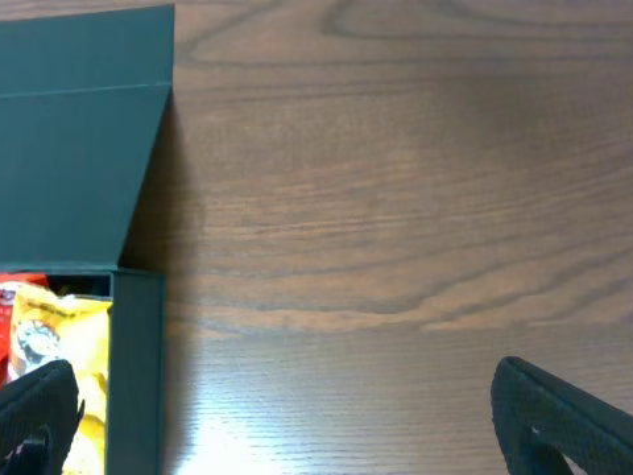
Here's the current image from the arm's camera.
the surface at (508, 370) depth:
9.1 centimetres
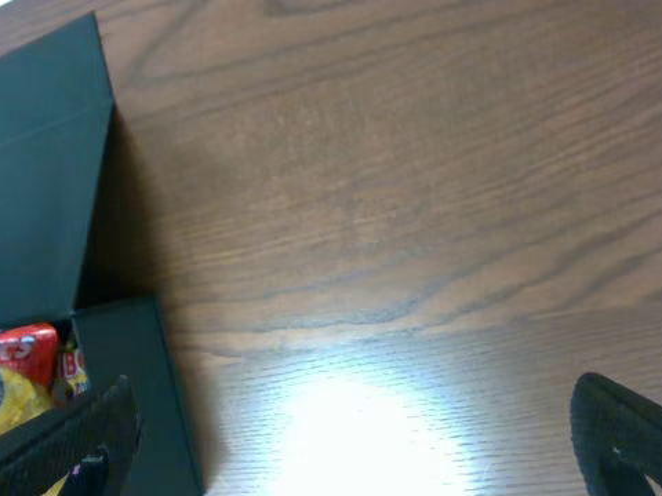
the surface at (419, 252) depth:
30.7 centimetres
